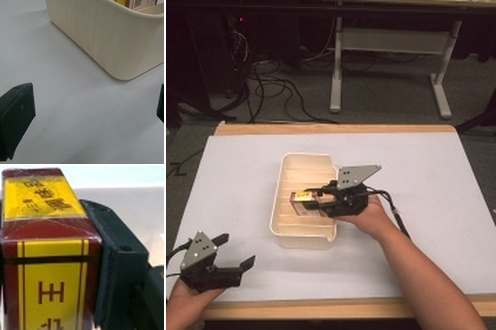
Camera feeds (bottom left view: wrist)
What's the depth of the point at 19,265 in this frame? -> 3 in
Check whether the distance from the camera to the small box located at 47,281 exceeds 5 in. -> No
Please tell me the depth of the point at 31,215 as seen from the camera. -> 3 in
